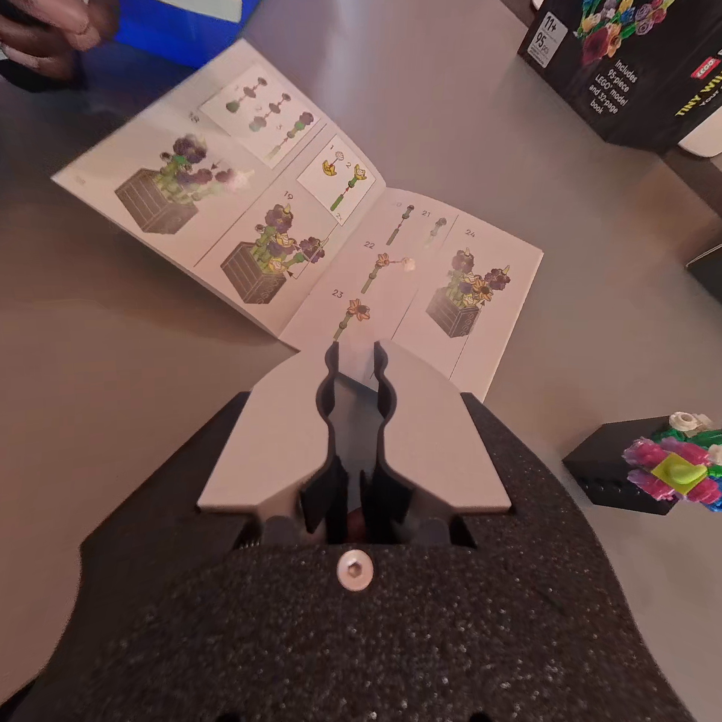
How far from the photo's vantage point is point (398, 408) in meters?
0.089

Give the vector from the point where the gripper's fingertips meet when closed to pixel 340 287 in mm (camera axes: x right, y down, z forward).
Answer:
(-9, -31, 16)

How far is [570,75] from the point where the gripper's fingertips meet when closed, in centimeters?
28.6

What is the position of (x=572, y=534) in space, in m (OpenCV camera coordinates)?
(0.041, 0.034, 0.059)

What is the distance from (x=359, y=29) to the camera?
0.234 meters

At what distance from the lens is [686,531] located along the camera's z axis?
15.0cm

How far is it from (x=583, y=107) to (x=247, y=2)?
257mm

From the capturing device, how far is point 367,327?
15.6 cm

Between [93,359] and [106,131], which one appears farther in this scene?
[106,131]

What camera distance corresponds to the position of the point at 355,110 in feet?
0.675

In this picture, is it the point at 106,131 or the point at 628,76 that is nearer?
the point at 106,131

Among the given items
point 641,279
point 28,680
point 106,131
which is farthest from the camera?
point 641,279

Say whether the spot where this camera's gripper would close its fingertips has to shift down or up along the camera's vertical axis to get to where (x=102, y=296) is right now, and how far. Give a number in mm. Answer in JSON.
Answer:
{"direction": "up", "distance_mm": 22}

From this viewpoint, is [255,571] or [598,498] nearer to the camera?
[255,571]

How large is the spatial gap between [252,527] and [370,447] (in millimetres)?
83

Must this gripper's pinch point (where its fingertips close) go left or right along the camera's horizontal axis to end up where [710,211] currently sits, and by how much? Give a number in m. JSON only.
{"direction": "right", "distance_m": 0.270}

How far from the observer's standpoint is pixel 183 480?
0.223 ft

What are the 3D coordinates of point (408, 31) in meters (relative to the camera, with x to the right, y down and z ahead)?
(0.038, -0.264, 0.243)

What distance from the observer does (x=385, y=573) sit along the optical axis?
0.050m

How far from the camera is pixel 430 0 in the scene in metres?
0.261

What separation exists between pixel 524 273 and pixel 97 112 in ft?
0.858

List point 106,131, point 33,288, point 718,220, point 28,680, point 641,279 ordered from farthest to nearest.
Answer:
point 718,220 > point 641,279 > point 106,131 > point 33,288 > point 28,680

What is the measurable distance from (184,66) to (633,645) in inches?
12.37

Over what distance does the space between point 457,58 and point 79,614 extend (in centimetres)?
36.3

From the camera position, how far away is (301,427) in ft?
0.270

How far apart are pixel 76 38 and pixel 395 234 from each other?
15.7 cm

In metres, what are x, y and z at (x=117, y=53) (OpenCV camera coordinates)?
(-0.151, -0.191, 0.188)
